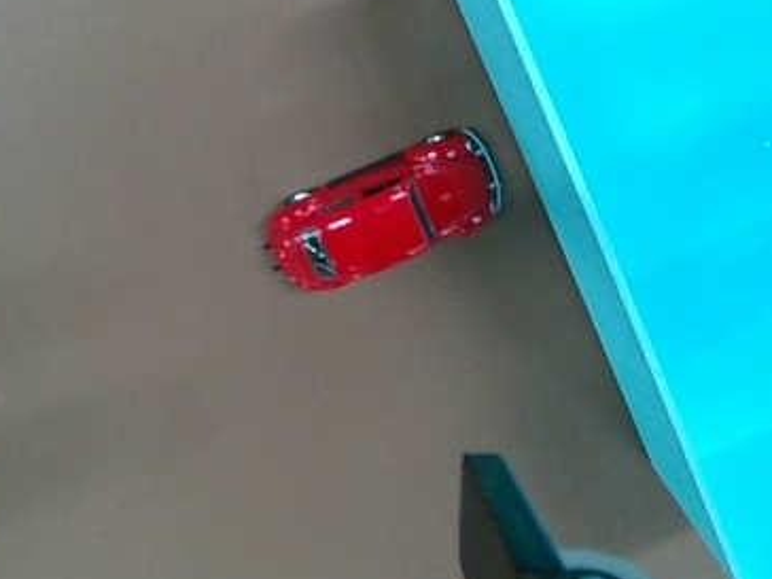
[request] hand lined up w/ the toy to within 40mm? Format: JSON
[reply] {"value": false}
[request] Relative move from jaws to the box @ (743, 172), in millimetres? Format: JSON Count right and down and forward as positive.
[reply] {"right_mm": 239, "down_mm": -32, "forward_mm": 240}
[request] In gripper-forward terms, how far away is the toy from the tips, in millimetres? Format: JSON
[reply] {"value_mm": 203}
